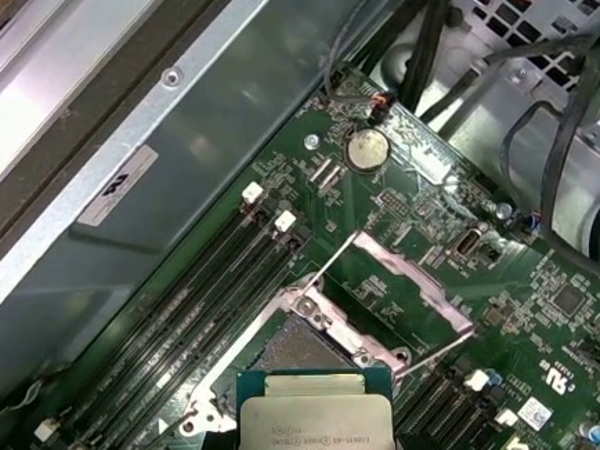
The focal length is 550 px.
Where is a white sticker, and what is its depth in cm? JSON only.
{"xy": [98, 217], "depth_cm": 16.8}
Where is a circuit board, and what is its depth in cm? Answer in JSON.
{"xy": [338, 218], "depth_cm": 27.2}
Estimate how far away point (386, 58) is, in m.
0.29
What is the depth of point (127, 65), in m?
0.13
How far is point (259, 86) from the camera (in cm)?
20.4
